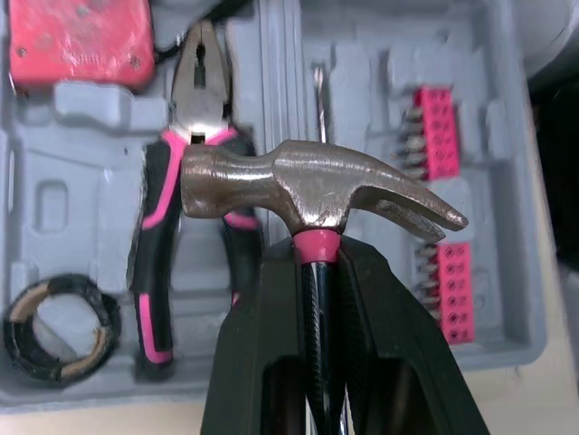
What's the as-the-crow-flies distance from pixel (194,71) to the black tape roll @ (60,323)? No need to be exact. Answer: 0.13 meters
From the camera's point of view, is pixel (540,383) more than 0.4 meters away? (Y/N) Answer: N
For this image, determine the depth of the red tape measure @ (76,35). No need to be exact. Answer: 0.15 meters
